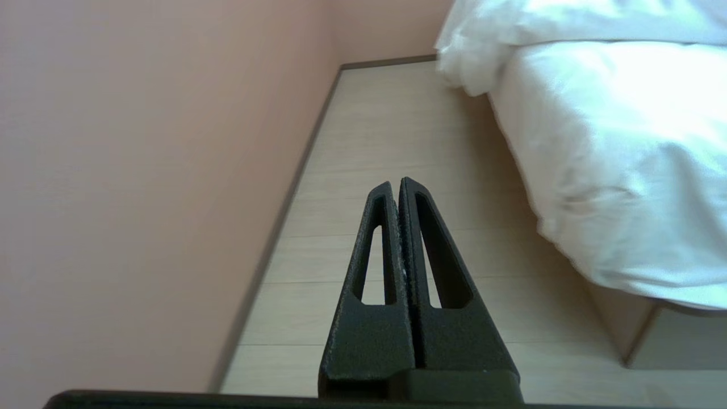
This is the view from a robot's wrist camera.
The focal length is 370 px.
**Question:** Is there a wall in view?
**Answer:** yes

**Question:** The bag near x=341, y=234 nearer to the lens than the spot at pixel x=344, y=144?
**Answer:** I'd need a view that shows the bag, and this one doesn't.

**Question:** Do you have the floor in sight?
**Answer:** yes

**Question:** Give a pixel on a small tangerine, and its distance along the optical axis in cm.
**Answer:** I can't tell, because I don't see any small tangerine.

